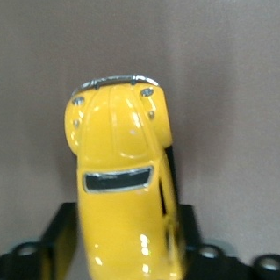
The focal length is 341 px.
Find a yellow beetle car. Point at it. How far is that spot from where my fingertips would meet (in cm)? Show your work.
Where the fingertips would meet: at (128, 222), depth ≈ 16.4 cm
Yellow beetle car: at (126, 185), depth ≈ 12.9 cm
Forward = object depth - fingertip depth = 12.9 - 16.4 = -3.5 cm
Right of the fingertips ≈ 0.2 cm
Down from the fingertips ≈ -2.7 cm
Total distance = sqrt(forward^2 + right^2 + down^2) = sqrt((-3.5)^2 + 0.2^2 + (-2.7)^2) = 4.4 cm
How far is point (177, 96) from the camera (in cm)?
16.3
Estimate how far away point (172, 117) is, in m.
0.16
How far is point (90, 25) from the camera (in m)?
0.16
